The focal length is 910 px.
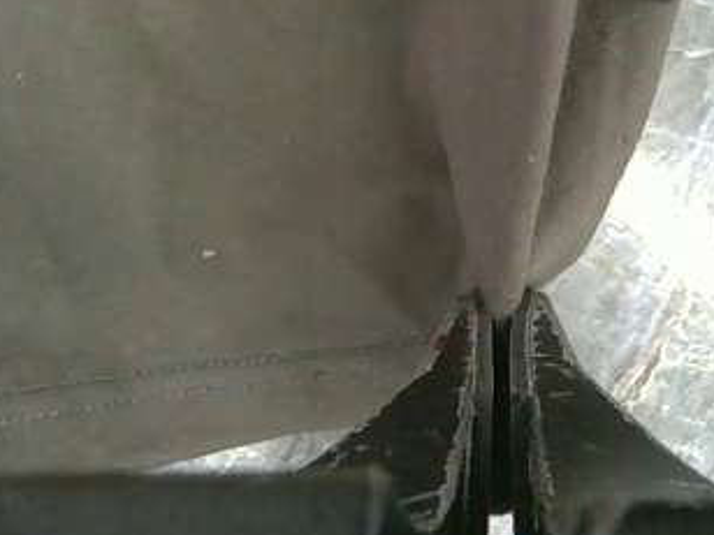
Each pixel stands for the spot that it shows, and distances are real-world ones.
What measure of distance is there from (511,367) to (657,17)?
107 mm

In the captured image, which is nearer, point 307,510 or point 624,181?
point 307,510

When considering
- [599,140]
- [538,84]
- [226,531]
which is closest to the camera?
[226,531]

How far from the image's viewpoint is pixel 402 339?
18.7 cm

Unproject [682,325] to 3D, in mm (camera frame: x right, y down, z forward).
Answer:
(73, 13, 197)

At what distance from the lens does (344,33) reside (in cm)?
18.4

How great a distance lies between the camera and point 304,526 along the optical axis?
0.116ft

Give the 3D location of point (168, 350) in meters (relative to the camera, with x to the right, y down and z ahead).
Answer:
(-0.036, 0.016, 0.190)

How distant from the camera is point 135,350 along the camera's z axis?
19.0 cm

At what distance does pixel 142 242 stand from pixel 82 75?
34 mm

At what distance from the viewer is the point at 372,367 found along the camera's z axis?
18.9 centimetres

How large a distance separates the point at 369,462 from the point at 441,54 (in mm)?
111

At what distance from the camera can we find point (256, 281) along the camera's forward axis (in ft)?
0.619

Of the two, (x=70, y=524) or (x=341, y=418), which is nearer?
(x=70, y=524)

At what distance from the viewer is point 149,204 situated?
0.186 meters

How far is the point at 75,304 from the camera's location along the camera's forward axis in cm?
18.9

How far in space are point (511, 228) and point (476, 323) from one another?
0.032m

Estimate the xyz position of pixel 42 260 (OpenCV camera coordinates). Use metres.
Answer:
(-0.059, -0.002, 0.188)

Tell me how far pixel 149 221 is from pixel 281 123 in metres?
0.032

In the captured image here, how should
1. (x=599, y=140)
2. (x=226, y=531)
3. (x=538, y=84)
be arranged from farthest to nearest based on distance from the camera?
(x=599, y=140), (x=538, y=84), (x=226, y=531)

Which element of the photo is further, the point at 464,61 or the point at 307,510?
the point at 464,61

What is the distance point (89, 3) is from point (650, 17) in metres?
0.112

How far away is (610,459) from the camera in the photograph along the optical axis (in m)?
0.080
